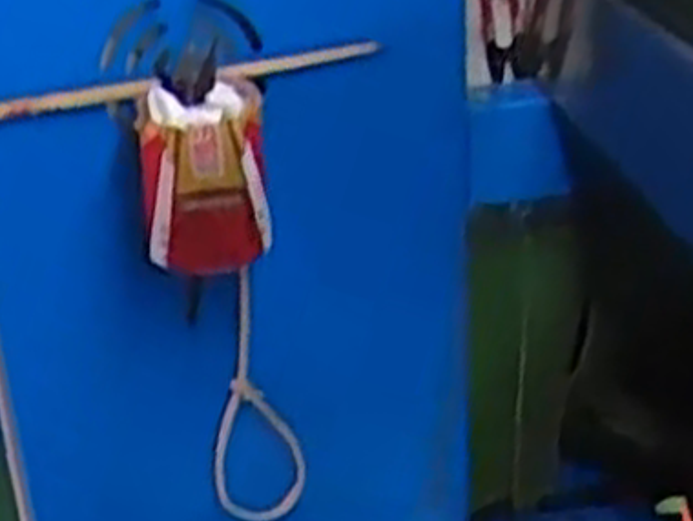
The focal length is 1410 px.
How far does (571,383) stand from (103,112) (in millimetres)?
384

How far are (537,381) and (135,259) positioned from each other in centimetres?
32.3

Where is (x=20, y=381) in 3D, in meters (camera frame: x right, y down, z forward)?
(-0.203, 0.075, 0.860)

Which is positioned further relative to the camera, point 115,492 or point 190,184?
point 115,492

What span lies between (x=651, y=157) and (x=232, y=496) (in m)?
0.348

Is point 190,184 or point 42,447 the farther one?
point 42,447

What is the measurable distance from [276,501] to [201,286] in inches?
6.08

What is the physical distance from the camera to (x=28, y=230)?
0.801 m

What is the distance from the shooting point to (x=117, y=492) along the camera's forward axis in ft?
2.887

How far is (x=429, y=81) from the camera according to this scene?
0.828m

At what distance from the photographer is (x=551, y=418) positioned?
101.0 cm

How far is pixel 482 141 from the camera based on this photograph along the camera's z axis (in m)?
0.845

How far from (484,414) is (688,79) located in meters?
0.473

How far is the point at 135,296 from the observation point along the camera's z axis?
0.828 meters

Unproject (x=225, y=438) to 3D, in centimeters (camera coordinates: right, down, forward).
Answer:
(-7.4, 11.0, 86.5)

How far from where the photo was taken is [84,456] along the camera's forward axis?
87.4 centimetres

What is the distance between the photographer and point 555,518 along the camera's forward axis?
0.971m

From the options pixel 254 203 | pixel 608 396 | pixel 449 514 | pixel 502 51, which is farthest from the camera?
pixel 449 514

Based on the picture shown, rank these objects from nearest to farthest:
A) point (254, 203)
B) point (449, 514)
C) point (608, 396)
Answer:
point (254, 203) → point (608, 396) → point (449, 514)

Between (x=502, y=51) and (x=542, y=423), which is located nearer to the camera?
(x=502, y=51)

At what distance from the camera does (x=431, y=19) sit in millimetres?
871

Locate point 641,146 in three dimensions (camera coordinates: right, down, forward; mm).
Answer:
(137, -53, 697)

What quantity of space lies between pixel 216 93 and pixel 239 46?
0.043 m
